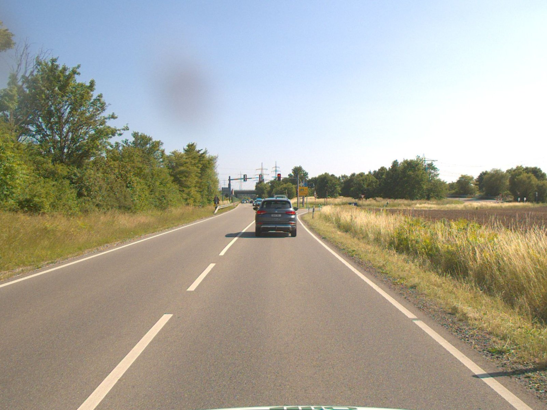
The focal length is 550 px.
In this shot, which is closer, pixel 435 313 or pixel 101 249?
pixel 435 313

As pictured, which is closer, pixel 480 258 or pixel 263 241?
pixel 480 258

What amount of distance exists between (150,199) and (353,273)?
31.0 metres

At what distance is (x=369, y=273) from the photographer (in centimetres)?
1170

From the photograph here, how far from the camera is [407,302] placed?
8443mm

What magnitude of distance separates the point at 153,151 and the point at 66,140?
29099 millimetres

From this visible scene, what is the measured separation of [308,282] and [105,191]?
2143 cm

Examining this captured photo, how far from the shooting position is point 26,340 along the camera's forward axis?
6.01m

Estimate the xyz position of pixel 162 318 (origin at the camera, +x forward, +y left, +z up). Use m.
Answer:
(7.08, 1.41, -1.38)

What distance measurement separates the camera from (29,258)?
45.5ft

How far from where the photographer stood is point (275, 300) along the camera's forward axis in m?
8.51

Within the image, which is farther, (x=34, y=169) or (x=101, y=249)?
(x=34, y=169)

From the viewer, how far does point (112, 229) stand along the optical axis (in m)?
24.5

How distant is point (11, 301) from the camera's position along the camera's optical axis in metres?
8.25

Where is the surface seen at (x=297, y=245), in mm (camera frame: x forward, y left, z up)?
(18925, -811, -1308)

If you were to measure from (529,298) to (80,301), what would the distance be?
703 cm

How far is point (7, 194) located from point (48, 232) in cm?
249

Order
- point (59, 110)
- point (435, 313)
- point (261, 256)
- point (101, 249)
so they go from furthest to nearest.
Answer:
point (59, 110)
point (101, 249)
point (261, 256)
point (435, 313)

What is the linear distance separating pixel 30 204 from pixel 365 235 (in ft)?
45.1

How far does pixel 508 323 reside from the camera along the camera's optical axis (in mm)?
6927

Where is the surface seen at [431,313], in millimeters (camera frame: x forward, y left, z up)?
(7564, -2171, -1425)

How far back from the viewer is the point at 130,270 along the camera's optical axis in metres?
11.9

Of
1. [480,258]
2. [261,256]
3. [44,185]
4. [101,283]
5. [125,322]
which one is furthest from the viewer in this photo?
[44,185]
